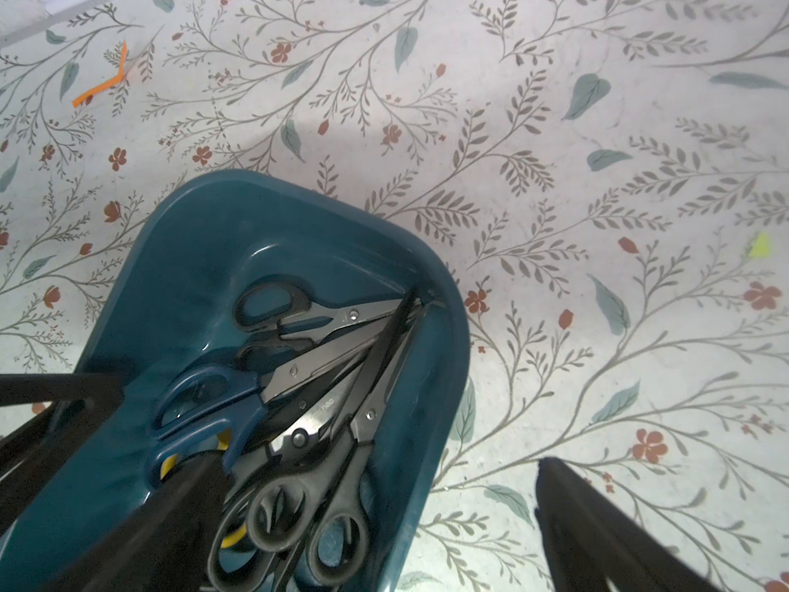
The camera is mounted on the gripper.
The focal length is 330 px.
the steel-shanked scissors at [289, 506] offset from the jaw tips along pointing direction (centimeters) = 5.2
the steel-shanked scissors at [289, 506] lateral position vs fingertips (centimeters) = left: 4.9
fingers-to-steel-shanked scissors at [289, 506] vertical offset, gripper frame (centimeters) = down: 9.4
